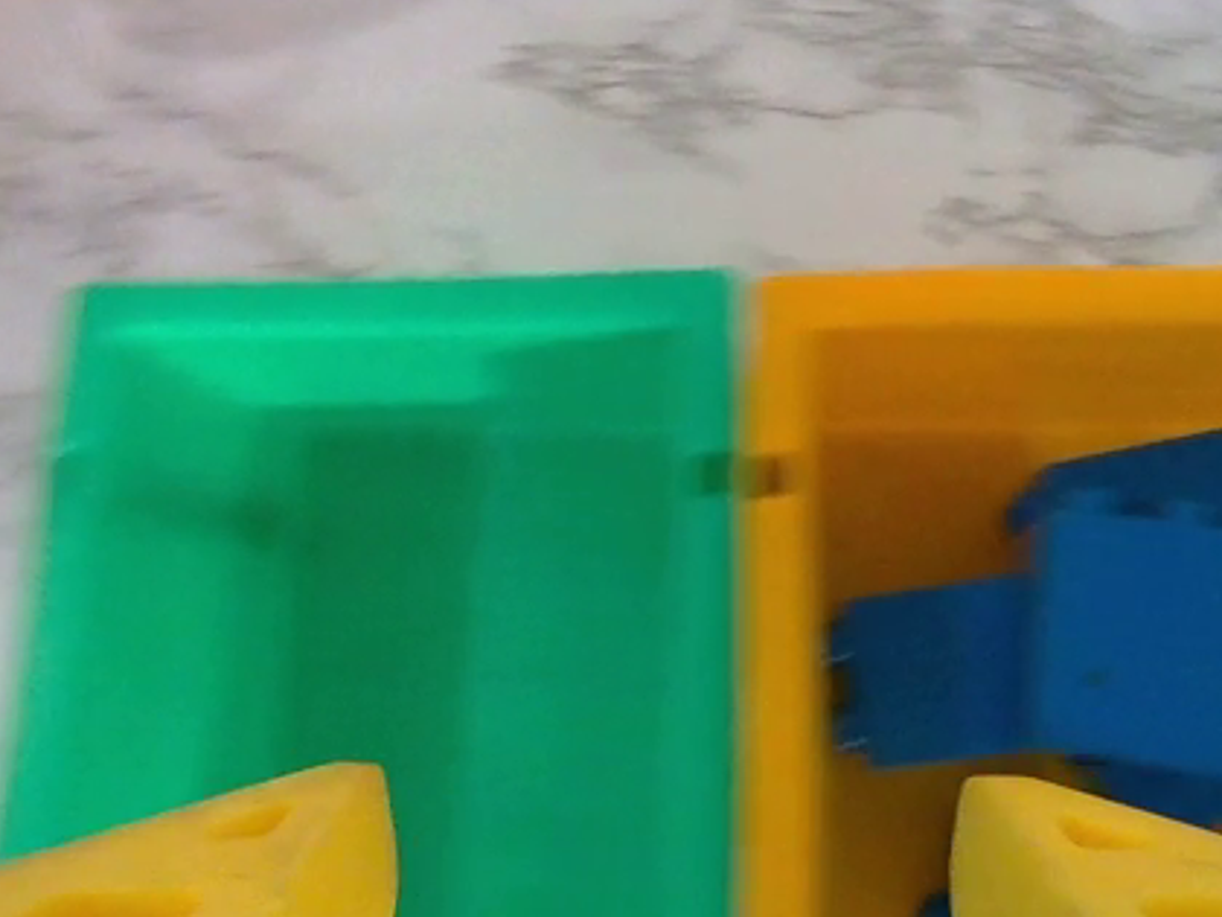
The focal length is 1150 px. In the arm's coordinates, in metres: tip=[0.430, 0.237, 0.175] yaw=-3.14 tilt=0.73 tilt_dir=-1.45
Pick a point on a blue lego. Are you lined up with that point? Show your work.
Blue lego: at (923, 659)
Where the gripper would land, going straight down: (734, 789)
Error right in the image ≈ 0.033 m
Error up in the image ≈ 0.022 m
Image right, in the arm's axes = (cos(yaw), sin(yaw)) = (cos(-3.14), sin(-3.14)) = (-1.000, -0.002)
Image up, in the arm's axes = (-sin(yaw), cos(yaw)) = (0.002, -1.000)
Move = error right × image right + error up × image up = 0.033 × (-1.000, -0.002) + 0.022 × (0.002, -1.000) = (-0.033, -0.022) m
New position = tip + move = (0.430, 0.237) + (-0.033, -0.022) = (0.397, 0.215) m
Distance to move = √((-0.033)² + (-0.022)²) = 0.040 m
Lined up (within 0.02 m)? 0.040 ≥ 0.02, so no
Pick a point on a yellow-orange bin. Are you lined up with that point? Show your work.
Yellow-orange bin: at (912, 394)
Where the gripper would land, going straight down: (734, 789)
Error right in the image ≈ 0.033 m
Error up in the image ≈ 0.073 m
Image right, in the arm's axes = (cos(yaw), sin(yaw)) = (cos(-3.14), sin(-3.14)) = (-1.000, -0.002)
Image up, in the arm's axes = (-sin(yaw), cos(yaw)) = (0.002, -1.000)
Move = error right × image right + error up × image up = 0.033 × (-1.000, -0.002) + 0.073 × (0.002, -1.000) = (-0.033, -0.073) m
New position = tip + move = (0.430, 0.237) + (-0.033, -0.073) = (0.397, 0.164) m
Distance to move = √((-0.033)² + (-0.073)²) = 0.080 m
Lined up (within 0.02 m)? 0.080 ≥ 0.02, so no
